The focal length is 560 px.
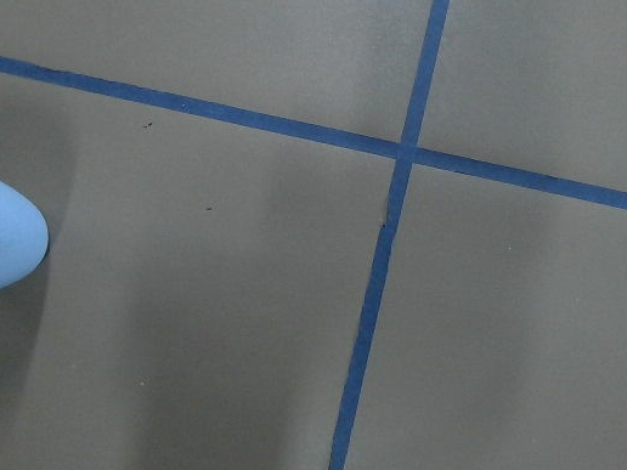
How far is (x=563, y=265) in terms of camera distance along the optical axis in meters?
0.333

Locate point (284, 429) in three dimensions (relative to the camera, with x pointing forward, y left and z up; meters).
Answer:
(0.335, 0.017, -0.115)

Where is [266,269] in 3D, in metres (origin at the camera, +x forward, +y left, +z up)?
(0.342, 0.028, -0.021)

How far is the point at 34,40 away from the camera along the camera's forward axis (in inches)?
14.16

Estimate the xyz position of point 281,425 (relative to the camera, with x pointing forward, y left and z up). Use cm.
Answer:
(33.6, 1.9, -11.3)

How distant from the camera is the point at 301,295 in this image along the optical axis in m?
0.340

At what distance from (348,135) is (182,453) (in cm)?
21.6

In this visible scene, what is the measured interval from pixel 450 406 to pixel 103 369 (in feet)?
0.684

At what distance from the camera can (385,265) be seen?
1.111ft

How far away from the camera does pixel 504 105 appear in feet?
1.121

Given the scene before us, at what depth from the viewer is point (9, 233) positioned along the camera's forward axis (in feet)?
0.977

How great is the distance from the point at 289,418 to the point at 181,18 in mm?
256

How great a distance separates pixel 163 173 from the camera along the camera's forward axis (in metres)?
0.349

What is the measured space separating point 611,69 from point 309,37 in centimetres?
18.8

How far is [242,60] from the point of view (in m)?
0.352

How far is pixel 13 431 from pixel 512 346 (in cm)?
30.3

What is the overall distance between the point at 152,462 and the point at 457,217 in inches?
9.20

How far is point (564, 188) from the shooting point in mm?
336

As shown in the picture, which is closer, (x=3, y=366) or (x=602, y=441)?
(x=602, y=441)
